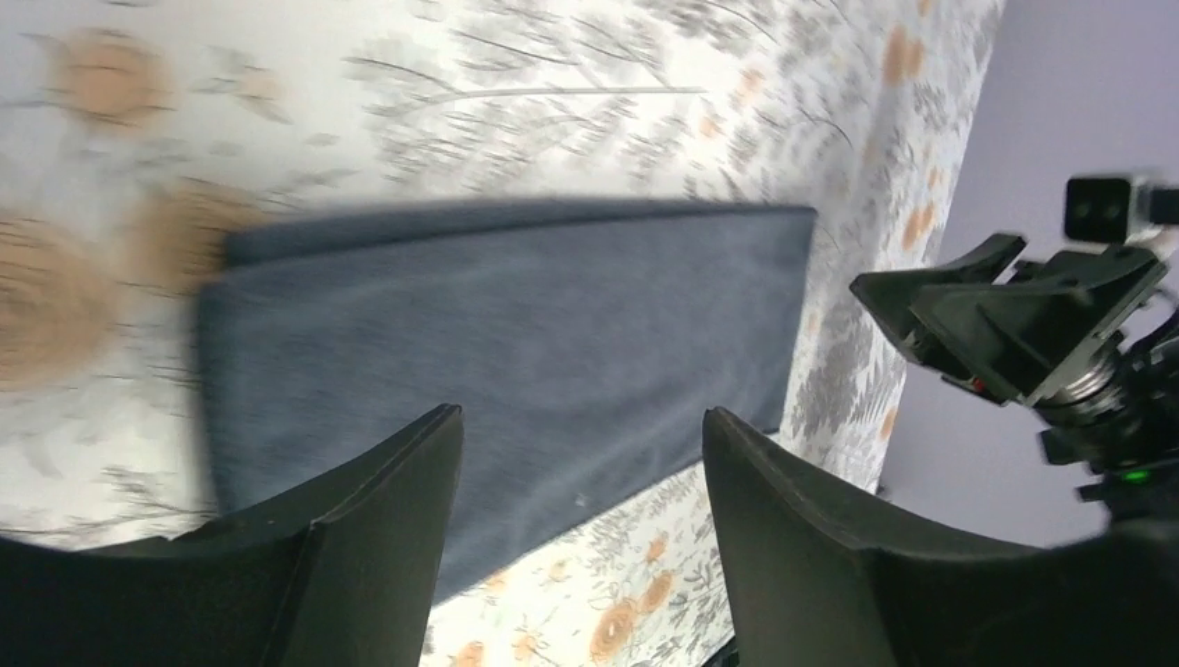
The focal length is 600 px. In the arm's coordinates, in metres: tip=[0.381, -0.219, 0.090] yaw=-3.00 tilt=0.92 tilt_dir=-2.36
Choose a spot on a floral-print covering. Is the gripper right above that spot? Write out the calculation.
Floral-print covering: pixel (210, 117)
Where the gripper would land: (412, 336)
Error right in the image ≈ -0.047 m
Error up in the image ≈ 0.070 m
Image right, in the arm's axes = (cos(yaw), sin(yaw)) = (cos(-3.00), sin(-3.00)) = (-0.990, -0.141)
Image up, in the arm's axes = (-sin(yaw), cos(yaw)) = (0.141, -0.990)
Move = error right × image right + error up × image up = -0.047 × (-0.990, -0.141) + 0.070 × (0.141, -0.990) = (0.056, -0.063) m
New position = tip + move = (0.381, -0.219) + (0.056, -0.063) = (0.437, -0.282) m
Length of the move = √(0.056² + (-0.063)²) = 0.084 m
Lined up (within 0.02 m)? 0.084 ≥ 0.02, so no
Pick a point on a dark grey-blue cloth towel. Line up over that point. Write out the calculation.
Dark grey-blue cloth towel: pixel (599, 327)
Where the gripper would land: (412, 336)
Error right in the image ≈ 0.091 m
Error up in the image ≈ -0.021 m
Image right, in the arm's axes = (cos(yaw), sin(yaw)) = (cos(-3.00), sin(-3.00)) = (-0.990, -0.141)
Image up, in the arm's axes = (-sin(yaw), cos(yaw)) = (0.141, -0.990)
Move = error right × image right + error up × image up = 0.091 × (-0.990, -0.141) + (-0.021) × (0.141, -0.990) = (-0.093, 0.008) m
New position = tip + move = (0.381, -0.219) + (-0.093, 0.008) = (0.288, -0.211) m
Length of the move = √((-0.093)² + 0.008²) = 0.093 m
Lined up before the move (within 0.02 m)? 0.093 ≥ 0.02, so no
